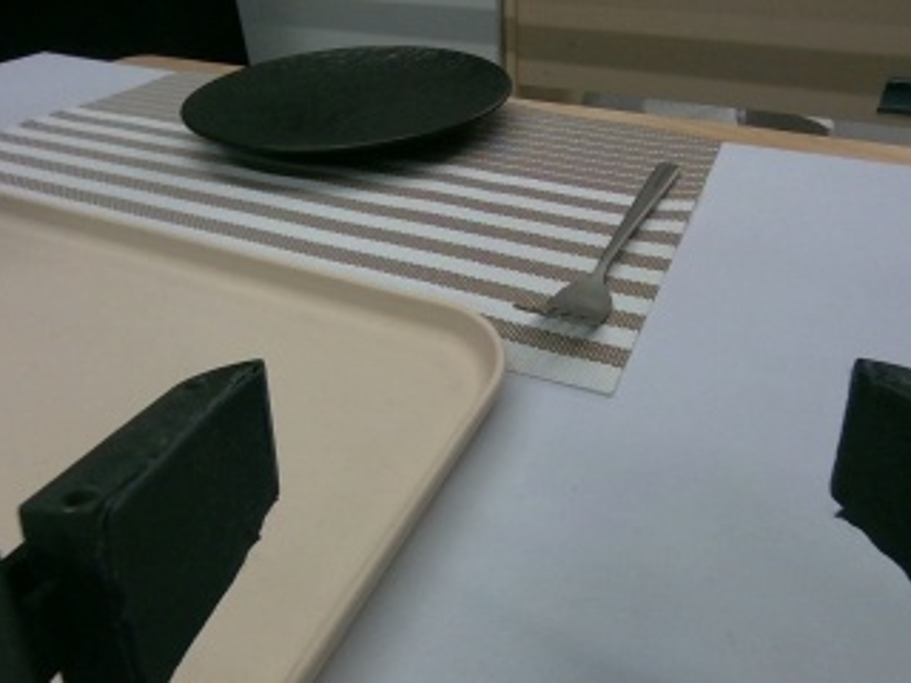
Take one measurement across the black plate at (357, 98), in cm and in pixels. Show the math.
True span: about 20.2 cm
Edges: (184, 120), (509, 80)
Apparent span = sqrt((509 - 184)^2 + (120 - 80)^2) = 327 px
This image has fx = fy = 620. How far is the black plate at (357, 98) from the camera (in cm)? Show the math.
Depth = focal length * true span / apparent span = 620 * 20.2 / 327 = 38.3 cm
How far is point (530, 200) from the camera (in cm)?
31.9
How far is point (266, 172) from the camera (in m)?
0.354
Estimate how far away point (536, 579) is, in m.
0.156
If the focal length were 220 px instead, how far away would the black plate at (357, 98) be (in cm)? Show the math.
Depth = focal length * true span / apparent span = 220 * 20.2 / 327 = 13.6 cm
